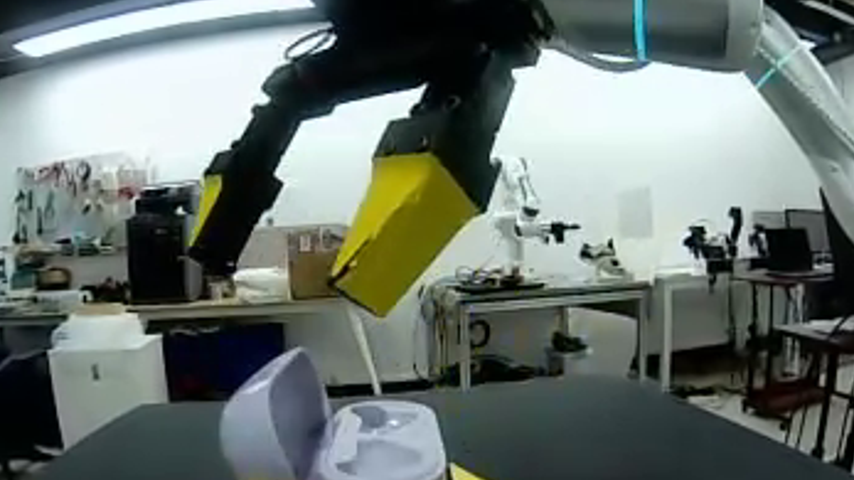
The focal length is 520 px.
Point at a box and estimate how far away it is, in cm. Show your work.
Position in the image: (311, 244)
Edge pixels: (316, 227), (316, 296)
Size in pixels = 296 − 227 = 69 px
Real size ≈ 32.8 cm
Depth = focal length × real size / size in pixels = 520 × 32.8 / 69 = 247.2 cm
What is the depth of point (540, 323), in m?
3.158
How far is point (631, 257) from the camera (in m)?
2.534
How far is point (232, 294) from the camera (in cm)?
265.5
